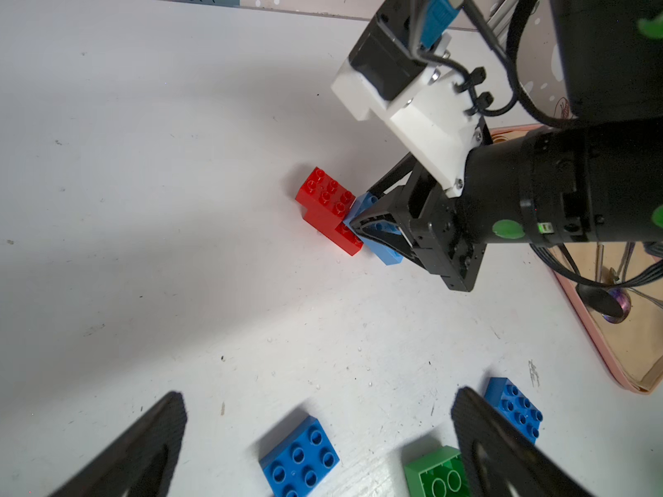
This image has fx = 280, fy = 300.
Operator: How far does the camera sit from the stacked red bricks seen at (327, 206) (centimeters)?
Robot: 26.0
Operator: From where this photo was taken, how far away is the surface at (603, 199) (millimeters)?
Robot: 128
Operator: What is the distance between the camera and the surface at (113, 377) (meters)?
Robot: 0.187
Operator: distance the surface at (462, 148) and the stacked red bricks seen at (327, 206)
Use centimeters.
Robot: 12.6
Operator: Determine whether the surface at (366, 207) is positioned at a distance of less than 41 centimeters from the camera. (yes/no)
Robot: yes
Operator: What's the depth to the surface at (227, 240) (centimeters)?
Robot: 24.9
